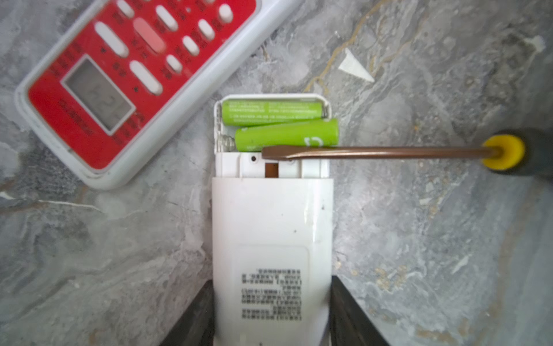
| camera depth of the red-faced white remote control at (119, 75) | 78 millimetres |
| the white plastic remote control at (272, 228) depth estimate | 80 millimetres |
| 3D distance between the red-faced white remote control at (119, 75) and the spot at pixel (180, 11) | 34 millimetres |
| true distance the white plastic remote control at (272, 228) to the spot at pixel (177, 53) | 76 millimetres |
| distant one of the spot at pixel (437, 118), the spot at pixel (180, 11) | The spot at pixel (437, 118) |
